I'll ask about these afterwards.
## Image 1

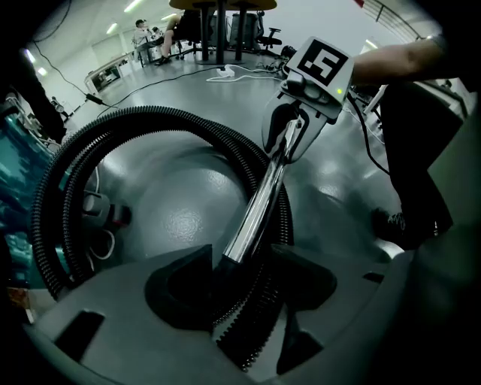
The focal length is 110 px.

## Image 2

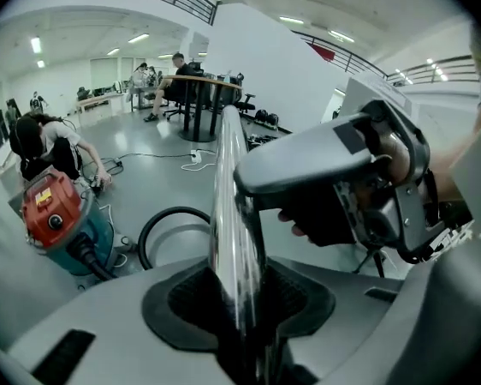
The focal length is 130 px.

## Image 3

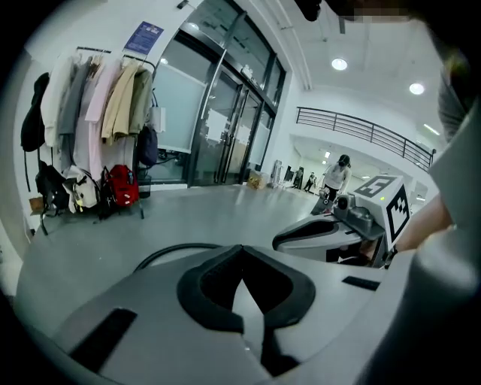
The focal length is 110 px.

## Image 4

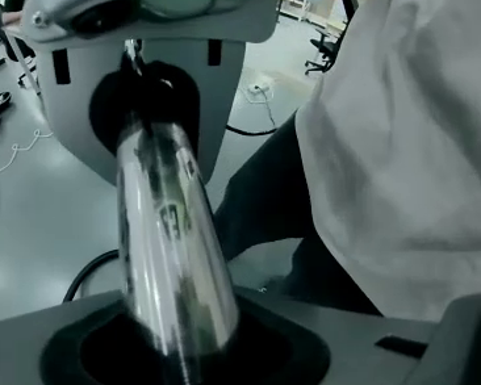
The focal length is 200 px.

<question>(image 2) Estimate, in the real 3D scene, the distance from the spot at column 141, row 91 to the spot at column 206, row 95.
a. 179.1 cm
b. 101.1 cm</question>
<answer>a</answer>
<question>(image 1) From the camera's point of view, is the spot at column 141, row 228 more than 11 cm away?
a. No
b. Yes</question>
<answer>b</answer>
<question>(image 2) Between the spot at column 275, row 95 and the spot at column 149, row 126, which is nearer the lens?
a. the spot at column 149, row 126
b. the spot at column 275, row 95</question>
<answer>a</answer>
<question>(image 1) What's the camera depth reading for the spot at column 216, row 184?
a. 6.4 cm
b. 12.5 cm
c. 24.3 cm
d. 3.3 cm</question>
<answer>c</answer>
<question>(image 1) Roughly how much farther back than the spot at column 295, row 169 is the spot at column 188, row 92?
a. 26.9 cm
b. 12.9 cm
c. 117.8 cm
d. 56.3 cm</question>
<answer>b</answer>
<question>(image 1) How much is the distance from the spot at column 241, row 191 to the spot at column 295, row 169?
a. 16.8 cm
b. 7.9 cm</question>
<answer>a</answer>
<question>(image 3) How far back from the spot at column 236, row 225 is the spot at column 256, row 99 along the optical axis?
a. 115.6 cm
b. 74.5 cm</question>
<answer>a</answer>
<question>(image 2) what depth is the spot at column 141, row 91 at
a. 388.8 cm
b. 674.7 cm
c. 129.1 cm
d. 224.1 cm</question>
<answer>d</answer>
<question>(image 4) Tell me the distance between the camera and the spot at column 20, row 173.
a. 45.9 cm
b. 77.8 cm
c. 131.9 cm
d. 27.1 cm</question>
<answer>b</answer>
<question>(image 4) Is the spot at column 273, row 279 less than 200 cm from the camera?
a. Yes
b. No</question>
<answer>a</answer>
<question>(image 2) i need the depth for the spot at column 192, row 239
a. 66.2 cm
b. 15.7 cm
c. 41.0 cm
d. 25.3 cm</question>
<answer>a</answer>
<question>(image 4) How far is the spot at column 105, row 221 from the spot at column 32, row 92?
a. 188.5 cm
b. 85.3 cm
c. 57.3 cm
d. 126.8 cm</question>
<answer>a</answer>
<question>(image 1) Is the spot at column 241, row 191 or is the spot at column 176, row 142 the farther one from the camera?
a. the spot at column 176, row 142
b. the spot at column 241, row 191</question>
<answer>a</answer>
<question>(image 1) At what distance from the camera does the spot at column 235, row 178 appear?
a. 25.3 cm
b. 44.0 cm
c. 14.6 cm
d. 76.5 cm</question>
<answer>a</answer>
